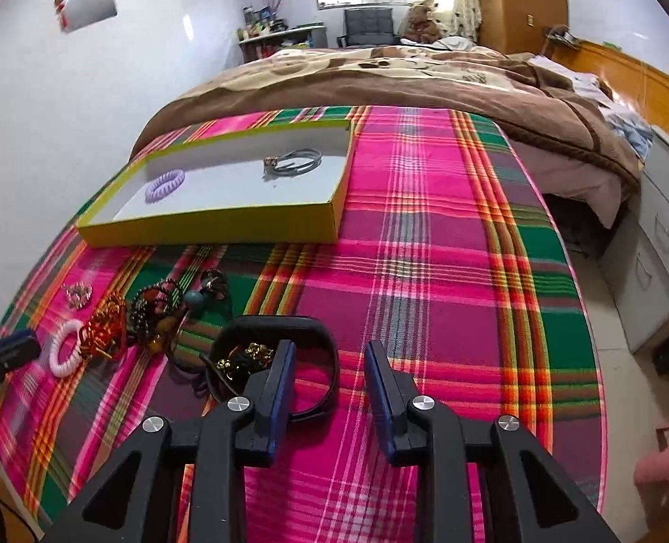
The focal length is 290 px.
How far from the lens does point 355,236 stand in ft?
0.63

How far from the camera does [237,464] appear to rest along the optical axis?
5.7 cm

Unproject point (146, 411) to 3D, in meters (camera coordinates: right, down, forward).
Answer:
(-0.105, 0.078, 0.120)

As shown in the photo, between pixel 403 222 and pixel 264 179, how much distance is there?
138 mm

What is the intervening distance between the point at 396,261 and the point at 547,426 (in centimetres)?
13.0

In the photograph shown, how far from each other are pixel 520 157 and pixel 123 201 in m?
0.81

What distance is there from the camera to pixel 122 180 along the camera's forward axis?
0.27 meters

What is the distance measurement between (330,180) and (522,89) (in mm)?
1061

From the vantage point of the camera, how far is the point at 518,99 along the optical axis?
1.884 ft

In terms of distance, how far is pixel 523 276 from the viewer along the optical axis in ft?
0.50

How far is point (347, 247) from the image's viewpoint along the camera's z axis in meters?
0.19

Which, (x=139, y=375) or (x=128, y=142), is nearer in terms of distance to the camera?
(x=139, y=375)

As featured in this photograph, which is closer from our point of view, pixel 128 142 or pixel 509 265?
pixel 509 265

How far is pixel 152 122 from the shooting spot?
749mm

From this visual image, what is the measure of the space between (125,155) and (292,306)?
1753 millimetres

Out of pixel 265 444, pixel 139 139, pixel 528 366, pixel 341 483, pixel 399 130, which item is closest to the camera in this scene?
pixel 265 444

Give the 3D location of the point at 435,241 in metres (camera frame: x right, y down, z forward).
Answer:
(0.066, -0.020, 0.180)

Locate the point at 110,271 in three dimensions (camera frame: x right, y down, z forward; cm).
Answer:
(-20.3, -0.1, 20.2)

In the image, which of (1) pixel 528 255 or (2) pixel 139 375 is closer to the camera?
(2) pixel 139 375

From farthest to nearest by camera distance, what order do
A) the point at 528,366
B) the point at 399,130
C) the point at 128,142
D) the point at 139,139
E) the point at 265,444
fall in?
the point at 128,142, the point at 139,139, the point at 399,130, the point at 528,366, the point at 265,444

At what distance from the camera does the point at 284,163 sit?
0.27 m

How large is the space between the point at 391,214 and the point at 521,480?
0.602 ft

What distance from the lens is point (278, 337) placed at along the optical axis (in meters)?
0.13
